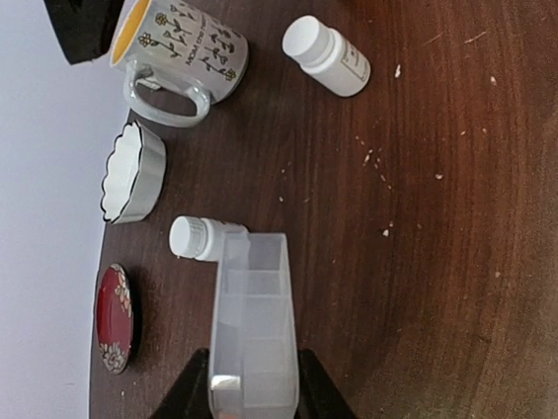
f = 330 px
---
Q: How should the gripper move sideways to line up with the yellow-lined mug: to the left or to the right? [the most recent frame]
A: left
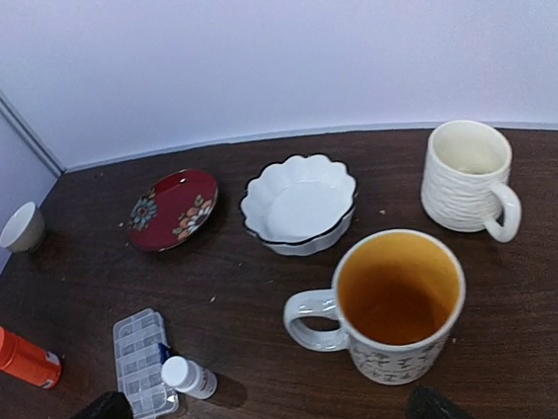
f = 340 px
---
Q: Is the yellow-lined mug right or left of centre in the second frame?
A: right
